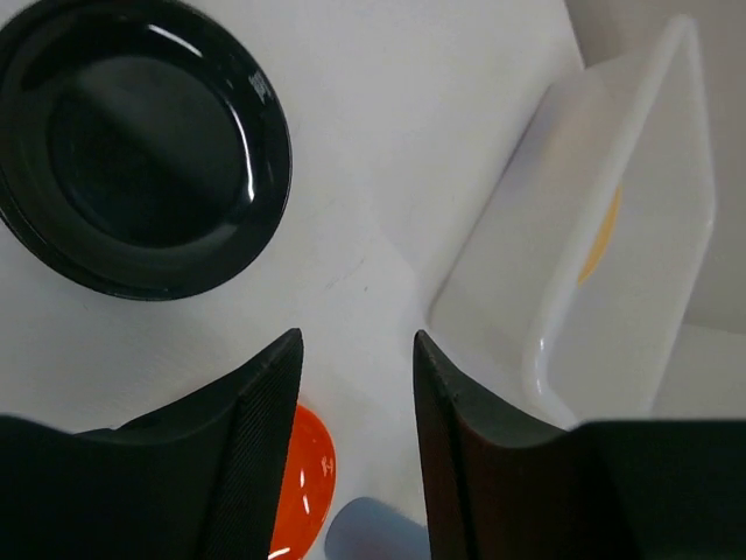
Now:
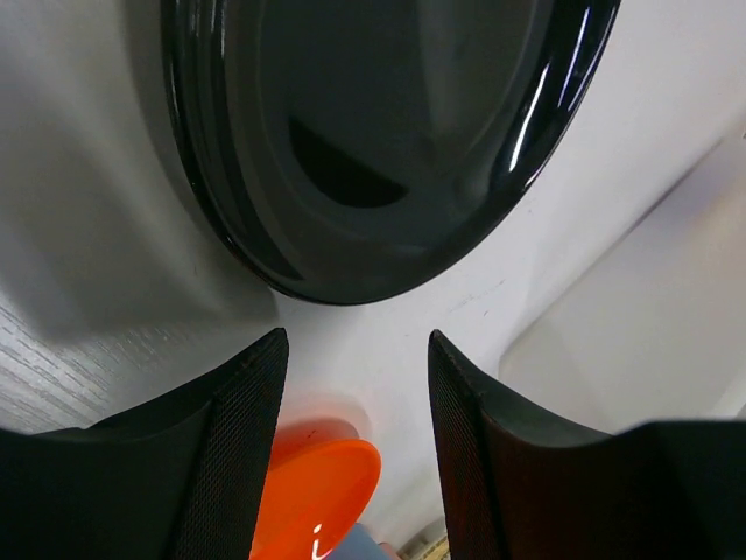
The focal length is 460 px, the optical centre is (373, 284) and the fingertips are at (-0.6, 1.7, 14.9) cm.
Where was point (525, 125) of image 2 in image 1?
[246, 145]
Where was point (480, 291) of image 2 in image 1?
[343, 272]
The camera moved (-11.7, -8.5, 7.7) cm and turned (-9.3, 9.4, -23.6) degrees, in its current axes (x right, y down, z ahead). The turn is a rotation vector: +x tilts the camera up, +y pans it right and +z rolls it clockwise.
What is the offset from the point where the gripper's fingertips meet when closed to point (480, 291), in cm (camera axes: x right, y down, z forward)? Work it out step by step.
Same point in image 1: (343, 272)
Lens distortion: small
Without the rotation = (343, 272) rotated by (9.3, -9.4, 23.6) degrees = (290, 170)
Parallax in x = 290 − 480 = -190 px
Pixels from centre = 290 − 373 = -83 px
Depth = (focal length × move right − pixels from centre × move ahead) / parallax = (460 × (-11.7) − (-83) × 7.7) / (-190) = (-5382 − (-639.1)) / (-190) = -4742.9 / (-190) = 25.0 cm
Right of the camera = (x − centre x) × depth / focal length = (480 − 373) × 25.0 / 460 = 5.8 cm
Down from the camera = (y − centre y) × depth / focal length = (291 − 284) × 25.0 / 460 = 0.4 cm
From the fingertips = (right, down, depth) − fingertips = (5.8, 0.4, 25.0) − (-0.6, 1.7, 14.9) = (6.4, -1.3, 10.1) cm
If I closed now, would that point be between the fingertips? no
